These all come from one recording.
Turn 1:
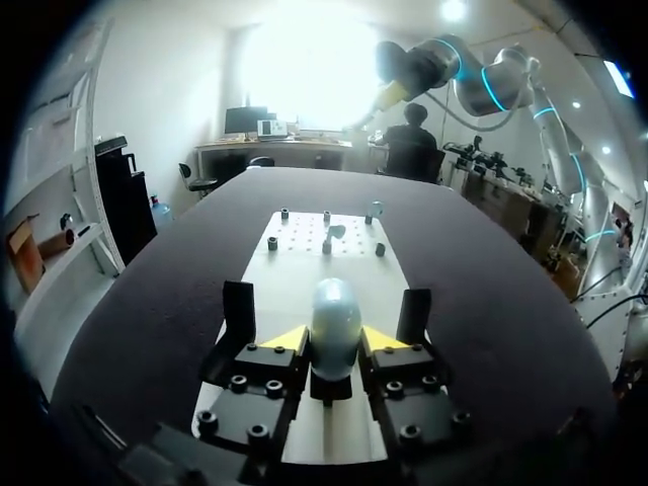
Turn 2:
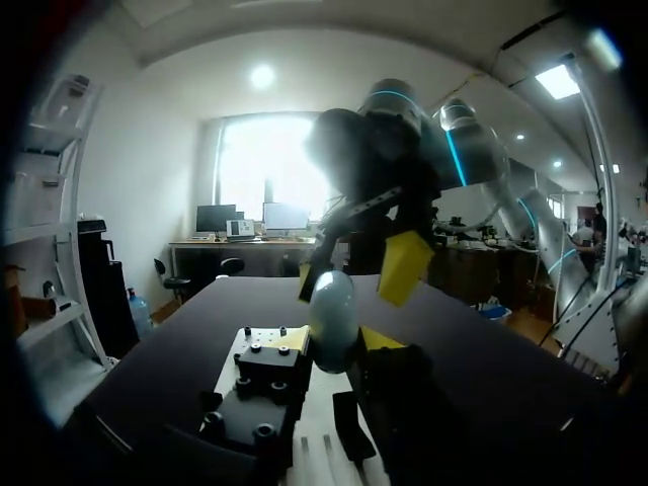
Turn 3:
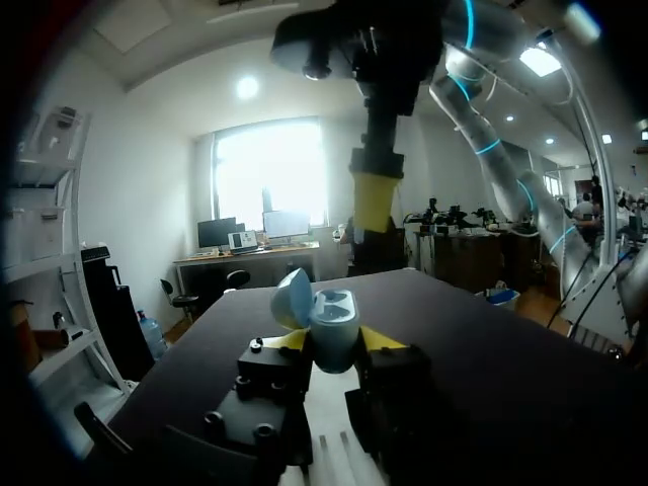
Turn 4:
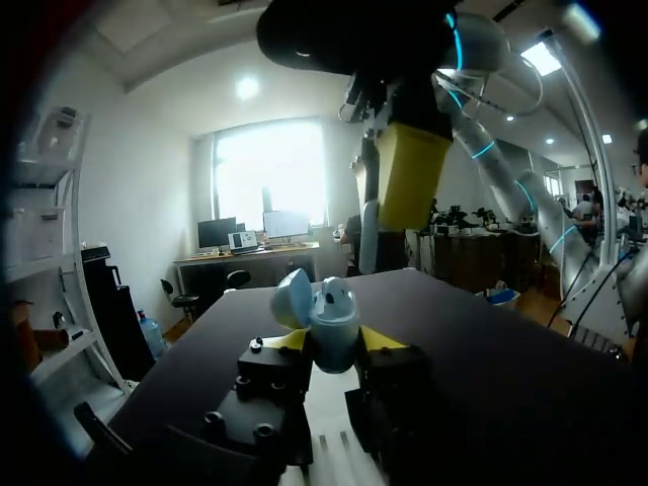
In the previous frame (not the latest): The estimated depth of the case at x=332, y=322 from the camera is 0.10 m.
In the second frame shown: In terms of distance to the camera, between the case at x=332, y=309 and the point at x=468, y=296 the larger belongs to the point at x=468, y=296.
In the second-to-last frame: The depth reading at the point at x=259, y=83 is 1.69 m.
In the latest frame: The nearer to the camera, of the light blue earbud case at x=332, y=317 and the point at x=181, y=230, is the light blue earbud case at x=332, y=317.
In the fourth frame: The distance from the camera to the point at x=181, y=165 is 2.21 m.
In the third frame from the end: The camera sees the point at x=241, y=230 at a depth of 2.24 m.
